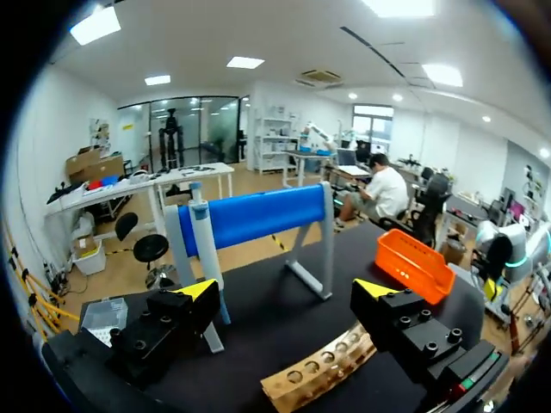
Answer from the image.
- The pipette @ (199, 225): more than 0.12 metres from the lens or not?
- yes
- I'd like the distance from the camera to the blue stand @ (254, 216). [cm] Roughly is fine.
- 27 centimetres
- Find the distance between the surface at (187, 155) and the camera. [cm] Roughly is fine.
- 483 centimetres
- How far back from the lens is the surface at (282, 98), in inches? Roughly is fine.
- 165 inches
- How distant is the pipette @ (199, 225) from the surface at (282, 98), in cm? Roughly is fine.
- 509 centimetres
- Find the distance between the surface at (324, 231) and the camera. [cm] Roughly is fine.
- 37 centimetres
